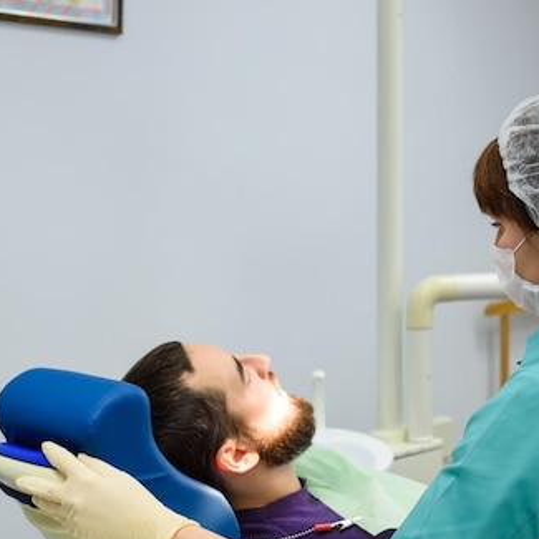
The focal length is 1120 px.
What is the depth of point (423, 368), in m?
2.516
